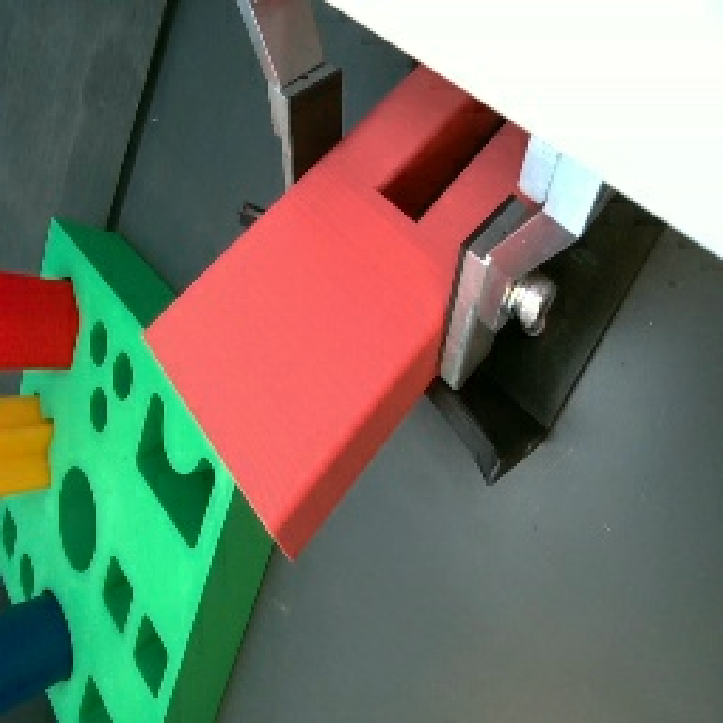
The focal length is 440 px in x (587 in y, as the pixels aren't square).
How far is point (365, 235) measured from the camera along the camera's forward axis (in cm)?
14.5

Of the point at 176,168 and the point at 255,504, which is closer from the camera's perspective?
the point at 255,504

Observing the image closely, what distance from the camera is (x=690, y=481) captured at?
0.15 m

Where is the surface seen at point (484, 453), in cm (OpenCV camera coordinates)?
(3.7, 1.9, 12.5)

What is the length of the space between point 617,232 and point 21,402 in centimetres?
37.6

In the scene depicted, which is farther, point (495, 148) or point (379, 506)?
point (379, 506)

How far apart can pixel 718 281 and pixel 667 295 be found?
0.01m

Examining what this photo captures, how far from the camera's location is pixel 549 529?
0.18 meters

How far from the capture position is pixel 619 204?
0.529ft

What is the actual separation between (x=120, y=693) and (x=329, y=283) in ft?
0.82

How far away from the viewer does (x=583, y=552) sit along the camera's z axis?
0.571 feet

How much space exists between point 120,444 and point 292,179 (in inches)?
7.12

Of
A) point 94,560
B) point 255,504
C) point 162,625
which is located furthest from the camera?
point 94,560

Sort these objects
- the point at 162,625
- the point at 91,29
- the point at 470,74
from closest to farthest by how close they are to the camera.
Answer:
the point at 470,74 → the point at 162,625 → the point at 91,29

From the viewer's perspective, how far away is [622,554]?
0.17 m

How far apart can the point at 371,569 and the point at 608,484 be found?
0.379ft

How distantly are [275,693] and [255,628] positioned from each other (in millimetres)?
30

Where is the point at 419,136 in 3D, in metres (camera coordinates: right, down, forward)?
(0.025, -0.064, 0.166)

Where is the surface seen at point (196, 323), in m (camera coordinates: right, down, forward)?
(-0.045, -0.009, 0.127)

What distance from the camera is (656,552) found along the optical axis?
0.16 meters

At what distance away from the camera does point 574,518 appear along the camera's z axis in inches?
6.93

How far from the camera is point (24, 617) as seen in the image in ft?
0.96

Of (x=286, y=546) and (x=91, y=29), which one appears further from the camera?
(x=91, y=29)
